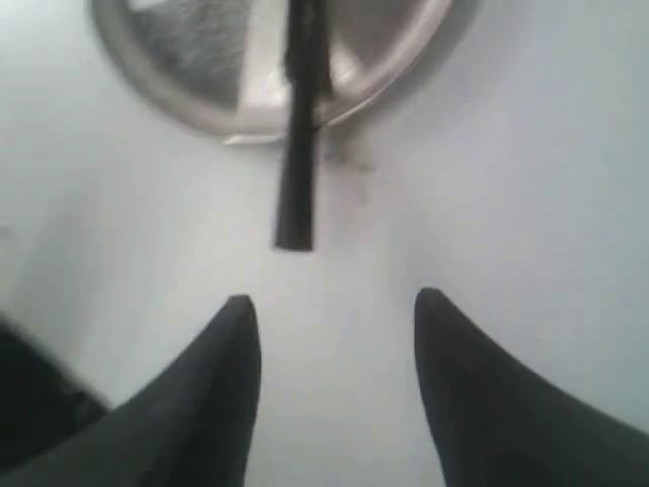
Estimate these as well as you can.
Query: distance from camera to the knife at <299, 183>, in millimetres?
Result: 269 mm.
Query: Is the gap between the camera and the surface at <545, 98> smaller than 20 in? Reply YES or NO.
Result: YES.
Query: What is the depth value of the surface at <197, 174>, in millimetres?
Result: 345 mm.
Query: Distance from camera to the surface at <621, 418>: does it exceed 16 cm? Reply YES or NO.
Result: YES.
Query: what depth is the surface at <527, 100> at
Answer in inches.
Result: 11.3 in.
